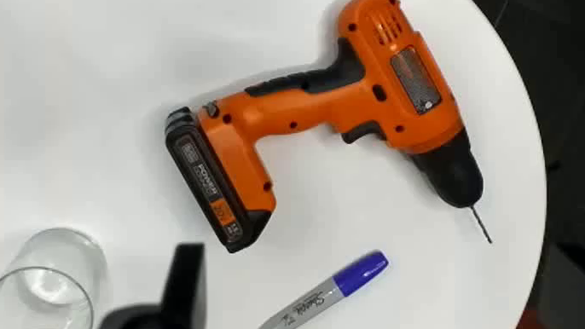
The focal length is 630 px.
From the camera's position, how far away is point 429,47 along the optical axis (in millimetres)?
537

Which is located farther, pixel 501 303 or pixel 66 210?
pixel 501 303

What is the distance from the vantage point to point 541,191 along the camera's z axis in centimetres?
58.1

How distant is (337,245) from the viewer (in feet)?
1.880

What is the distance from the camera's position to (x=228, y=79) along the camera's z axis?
0.520 m

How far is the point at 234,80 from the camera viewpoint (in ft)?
1.711

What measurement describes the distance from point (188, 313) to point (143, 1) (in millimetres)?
415

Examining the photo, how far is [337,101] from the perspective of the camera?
494 millimetres

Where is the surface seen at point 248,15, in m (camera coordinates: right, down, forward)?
(-0.036, -0.119, 0.509)

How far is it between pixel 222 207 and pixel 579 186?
1.263m

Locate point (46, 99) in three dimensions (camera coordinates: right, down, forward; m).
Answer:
(-0.201, -0.053, 0.503)

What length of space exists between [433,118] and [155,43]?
0.749ft

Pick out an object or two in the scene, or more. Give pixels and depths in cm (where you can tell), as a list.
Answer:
- clear cup (40, 305)
- orange-and-black power drill (318, 101): 49.1 cm
- marker (322, 297): 56.4 cm

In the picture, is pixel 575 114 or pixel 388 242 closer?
pixel 388 242

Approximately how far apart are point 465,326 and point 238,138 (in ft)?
1.017

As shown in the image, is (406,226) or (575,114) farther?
(575,114)

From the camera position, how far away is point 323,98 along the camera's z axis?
0.492m

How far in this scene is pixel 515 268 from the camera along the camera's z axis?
1.975 feet
